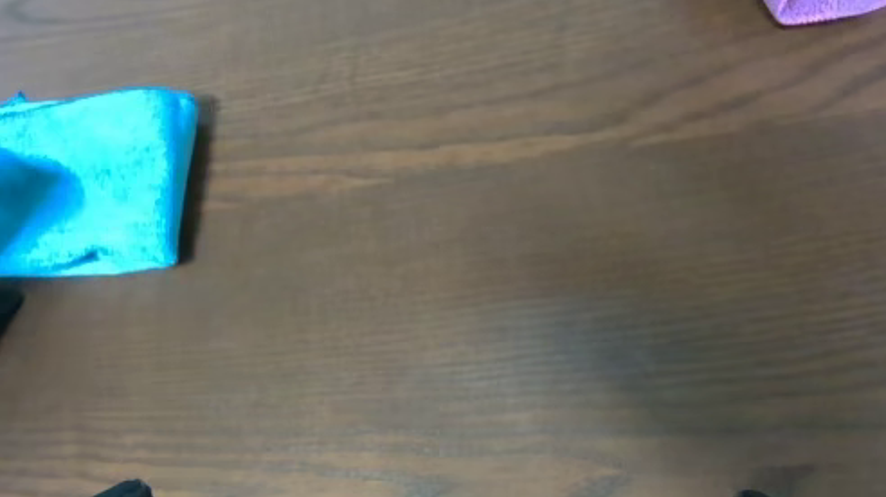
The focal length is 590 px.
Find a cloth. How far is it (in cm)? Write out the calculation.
Pixel: (69, 211)
Edge pixels: (62, 101), (62, 274)
Span in pixels = 274 − 101 = 173 px
Real span ≈ 11.3 cm
Distance = focal length × real span / span in pixels = 590 × 11.3 / 173 = 38.5 cm
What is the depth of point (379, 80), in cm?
38.6
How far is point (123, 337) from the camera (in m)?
0.352
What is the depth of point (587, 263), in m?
0.306
